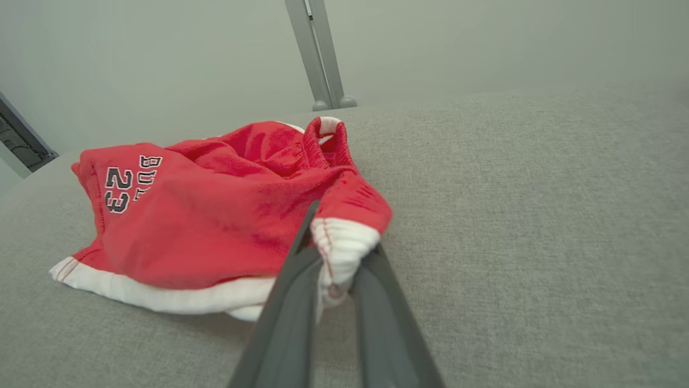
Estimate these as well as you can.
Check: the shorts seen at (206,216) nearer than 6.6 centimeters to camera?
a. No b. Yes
a
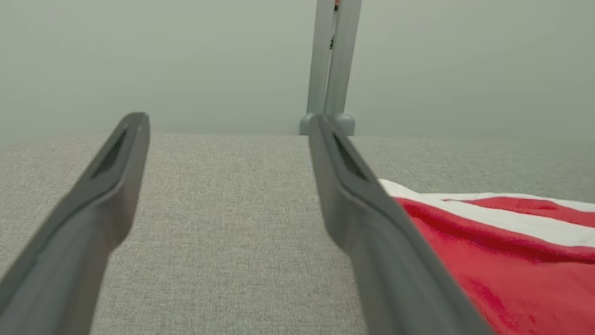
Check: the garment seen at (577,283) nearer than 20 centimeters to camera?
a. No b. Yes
a
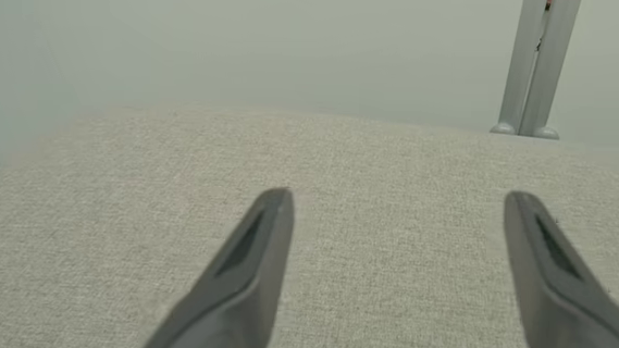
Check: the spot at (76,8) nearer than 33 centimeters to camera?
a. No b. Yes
a
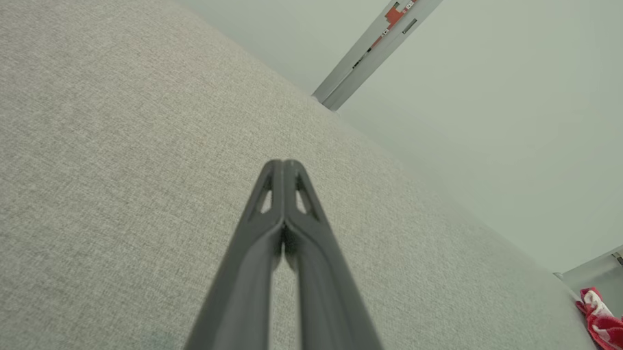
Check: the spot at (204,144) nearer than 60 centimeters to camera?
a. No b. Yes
b
